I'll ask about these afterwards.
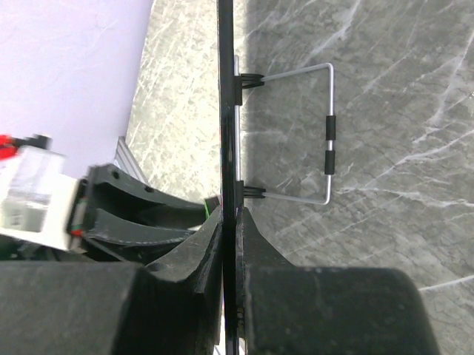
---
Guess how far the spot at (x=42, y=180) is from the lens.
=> Estimated at 180 millimeters.
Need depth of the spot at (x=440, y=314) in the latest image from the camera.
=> About 246 millimeters from the camera.
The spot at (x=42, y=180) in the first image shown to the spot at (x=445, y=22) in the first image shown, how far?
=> Around 317 millimeters, point to point.
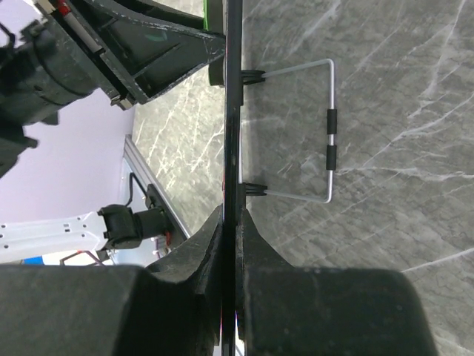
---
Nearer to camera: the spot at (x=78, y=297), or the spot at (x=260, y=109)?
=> The spot at (x=78, y=297) is closer to the camera.
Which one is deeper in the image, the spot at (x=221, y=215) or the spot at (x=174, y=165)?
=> The spot at (x=174, y=165), it's more distant.
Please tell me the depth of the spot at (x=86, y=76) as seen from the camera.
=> Its depth is about 236 millimeters.
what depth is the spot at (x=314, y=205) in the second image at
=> 340 millimeters.
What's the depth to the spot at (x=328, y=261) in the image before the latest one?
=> The depth is 326 millimeters.
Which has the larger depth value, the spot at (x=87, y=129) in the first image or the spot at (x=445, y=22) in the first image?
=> Looks like the spot at (x=87, y=129) in the first image.
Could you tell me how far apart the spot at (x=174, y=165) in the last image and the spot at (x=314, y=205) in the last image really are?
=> My estimate is 355 millimeters.
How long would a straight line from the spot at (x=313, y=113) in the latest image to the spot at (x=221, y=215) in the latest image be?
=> Estimated: 235 millimeters.
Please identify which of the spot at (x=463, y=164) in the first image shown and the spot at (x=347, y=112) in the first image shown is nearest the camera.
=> The spot at (x=463, y=164) in the first image shown is nearer.
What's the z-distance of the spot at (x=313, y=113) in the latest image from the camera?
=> 325 millimeters.
